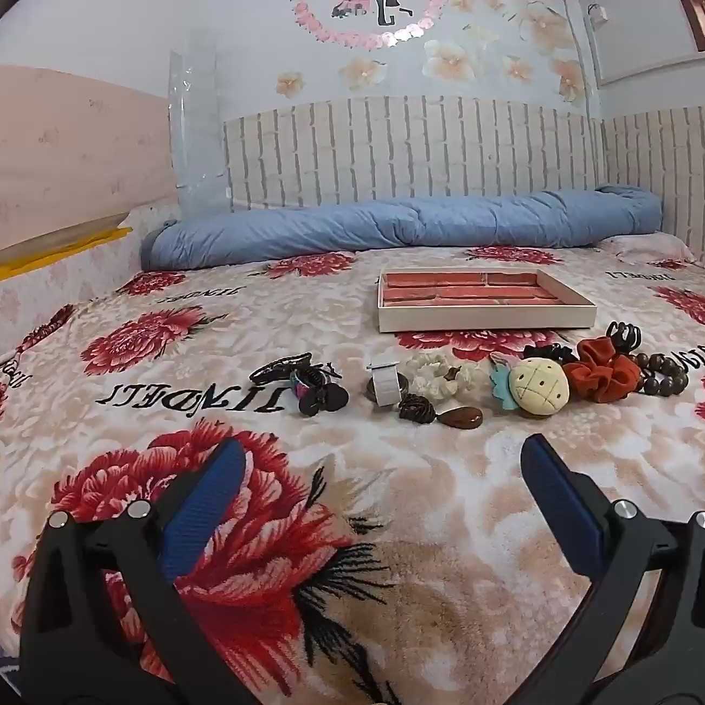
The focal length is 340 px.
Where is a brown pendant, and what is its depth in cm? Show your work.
Pixel: (467, 417)
Endpoints: (437, 418), (482, 418)
Apparent size = 482 - 437 = 45 px
Actual size ≈ 4.0 cm
Distance from the camera = focal length × actual size / apparent size = 340 × 4.0 / 45 = 30.2 cm
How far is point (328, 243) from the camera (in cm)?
100.9
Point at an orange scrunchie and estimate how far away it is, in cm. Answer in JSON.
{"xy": [605, 375], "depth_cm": 25.1}
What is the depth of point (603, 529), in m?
0.058
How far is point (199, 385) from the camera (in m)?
0.350
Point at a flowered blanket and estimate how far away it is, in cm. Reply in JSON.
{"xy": [382, 559], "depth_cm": 16.0}
